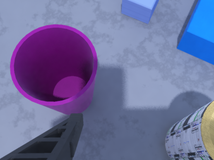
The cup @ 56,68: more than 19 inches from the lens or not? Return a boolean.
False
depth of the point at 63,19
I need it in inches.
13.7
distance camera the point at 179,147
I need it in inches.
9.4
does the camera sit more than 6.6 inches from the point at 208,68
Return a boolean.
True
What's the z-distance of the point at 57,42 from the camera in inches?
9.8
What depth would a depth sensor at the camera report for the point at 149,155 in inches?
11.7
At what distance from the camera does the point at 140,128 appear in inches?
12.1
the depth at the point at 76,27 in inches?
13.5
